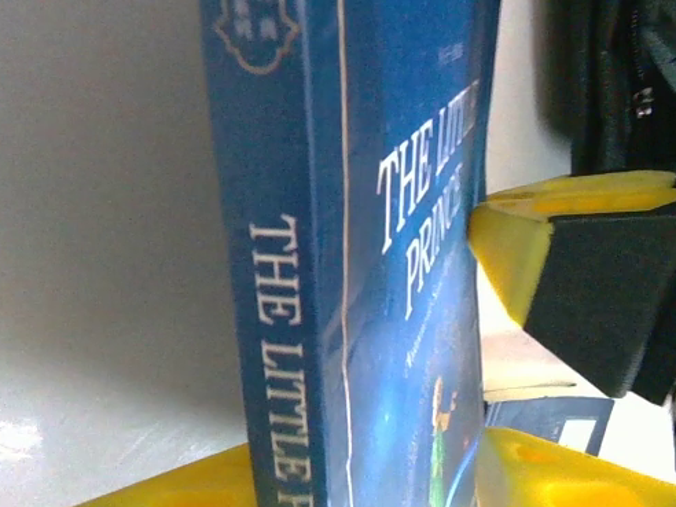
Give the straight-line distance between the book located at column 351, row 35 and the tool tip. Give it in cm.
7.0 cm
